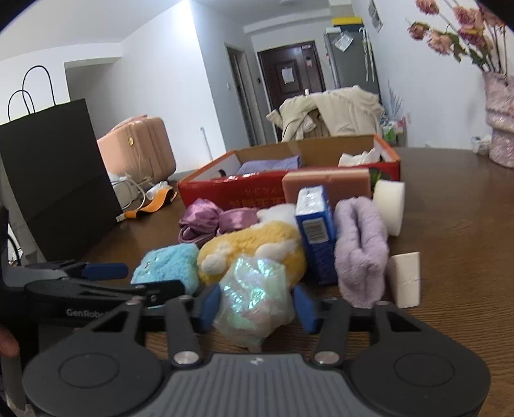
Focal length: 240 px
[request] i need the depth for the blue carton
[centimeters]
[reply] 17.6
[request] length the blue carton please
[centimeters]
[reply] 8.8
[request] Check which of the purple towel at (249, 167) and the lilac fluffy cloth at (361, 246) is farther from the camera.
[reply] purple towel
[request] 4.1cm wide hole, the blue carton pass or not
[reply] yep
